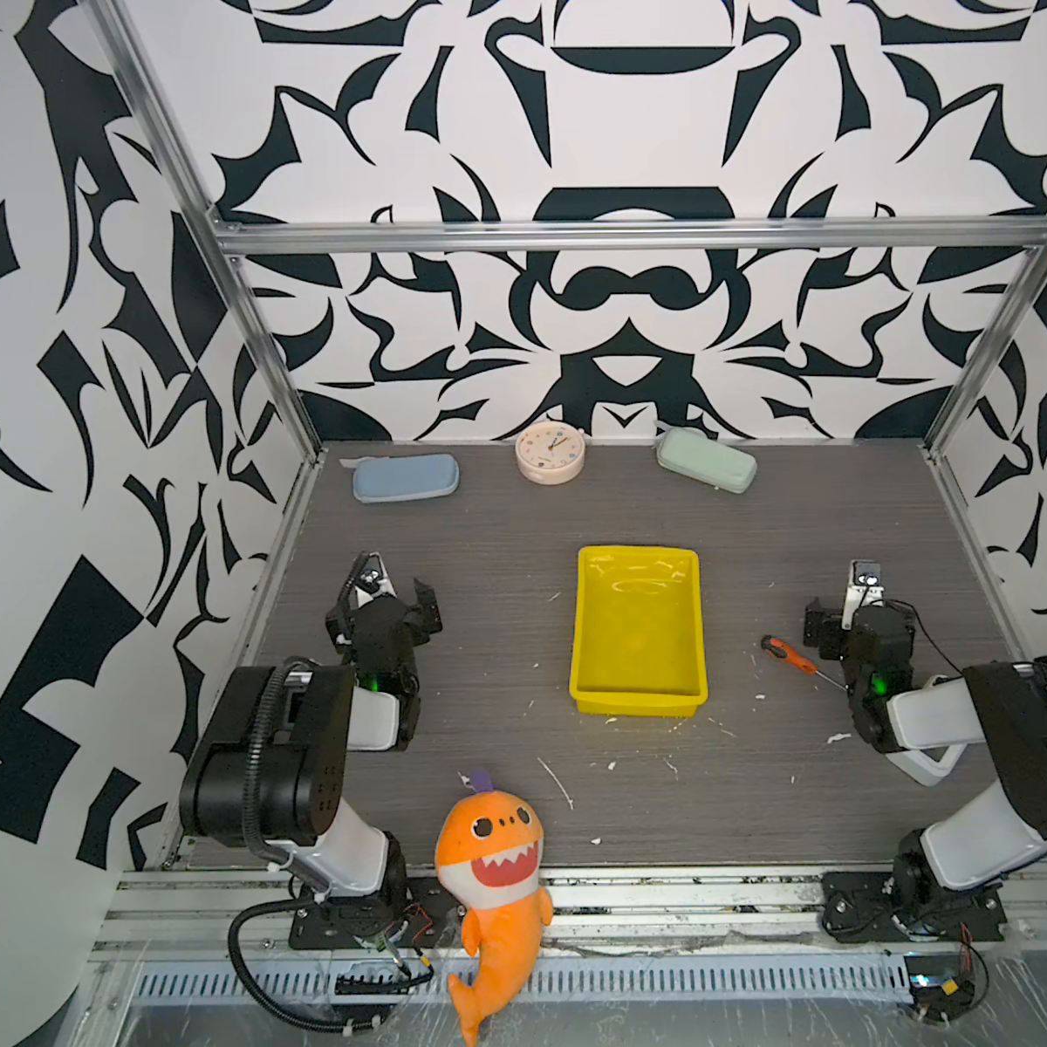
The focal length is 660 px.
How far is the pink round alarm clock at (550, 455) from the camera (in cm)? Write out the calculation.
Edge pixels: (513, 455), (586, 455)
True size ≈ 13.1 cm
Size in the image = 586 - 513 = 73 px
Distance from the camera = focal length × true size / size in the image = 660 × 13.1 / 73 = 118.4 cm
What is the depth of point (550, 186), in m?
0.918
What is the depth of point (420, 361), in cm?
115.0
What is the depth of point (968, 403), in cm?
117.6
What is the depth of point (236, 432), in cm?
105.2
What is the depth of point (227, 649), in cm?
102.9
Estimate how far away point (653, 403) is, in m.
1.221
